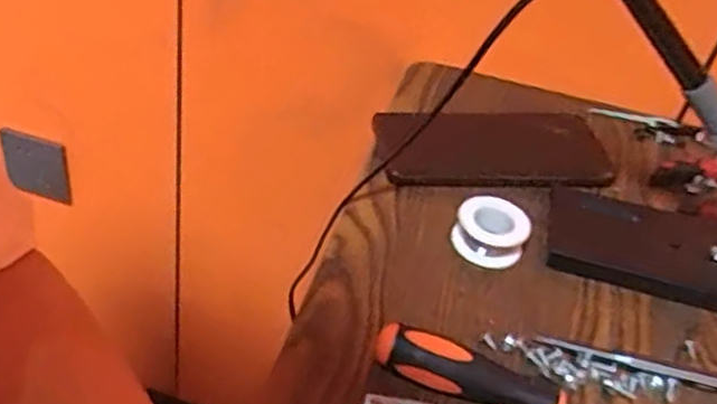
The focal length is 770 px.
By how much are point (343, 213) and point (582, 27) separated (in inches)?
7.65

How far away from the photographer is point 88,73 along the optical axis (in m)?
0.814

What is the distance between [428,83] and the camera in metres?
0.680

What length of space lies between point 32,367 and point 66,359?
14 millimetres

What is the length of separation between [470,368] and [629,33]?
245 mm

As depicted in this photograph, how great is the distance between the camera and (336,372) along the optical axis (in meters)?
0.422

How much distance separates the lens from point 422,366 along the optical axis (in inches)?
15.73

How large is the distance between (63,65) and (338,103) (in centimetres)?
31.2

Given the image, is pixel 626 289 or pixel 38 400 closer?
pixel 38 400

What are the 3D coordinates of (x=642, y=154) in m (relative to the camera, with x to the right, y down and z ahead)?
(0.198, -0.034, 0.578)

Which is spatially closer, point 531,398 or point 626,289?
point 531,398

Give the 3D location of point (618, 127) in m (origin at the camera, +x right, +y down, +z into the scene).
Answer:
(0.188, -0.056, 0.598)

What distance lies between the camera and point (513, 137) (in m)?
0.561

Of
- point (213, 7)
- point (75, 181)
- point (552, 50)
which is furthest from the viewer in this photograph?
point (75, 181)

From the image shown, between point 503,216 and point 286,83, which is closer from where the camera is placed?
point 503,216

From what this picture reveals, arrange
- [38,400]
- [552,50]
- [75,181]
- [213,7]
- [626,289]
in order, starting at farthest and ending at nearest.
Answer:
[75,181]
[213,7]
[552,50]
[626,289]
[38,400]

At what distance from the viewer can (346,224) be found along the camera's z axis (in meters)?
0.495

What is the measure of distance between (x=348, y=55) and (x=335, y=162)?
0.141m

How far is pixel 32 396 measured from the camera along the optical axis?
0.982ft

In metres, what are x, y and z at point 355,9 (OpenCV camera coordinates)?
(-0.004, -0.171, 0.685)

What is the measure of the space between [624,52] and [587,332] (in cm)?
18.9

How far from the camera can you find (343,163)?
0.836 metres

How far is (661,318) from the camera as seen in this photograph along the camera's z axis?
0.469 meters
